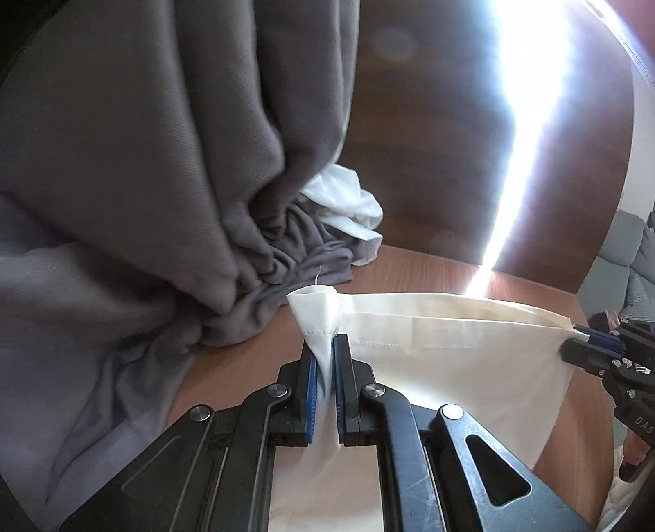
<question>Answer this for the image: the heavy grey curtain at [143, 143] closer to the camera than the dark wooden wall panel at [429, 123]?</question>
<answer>Yes</answer>
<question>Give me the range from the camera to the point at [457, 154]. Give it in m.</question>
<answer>0.307</answer>
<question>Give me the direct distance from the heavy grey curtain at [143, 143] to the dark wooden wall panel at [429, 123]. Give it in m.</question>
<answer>0.354</answer>
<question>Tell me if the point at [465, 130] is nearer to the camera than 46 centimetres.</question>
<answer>Yes</answer>
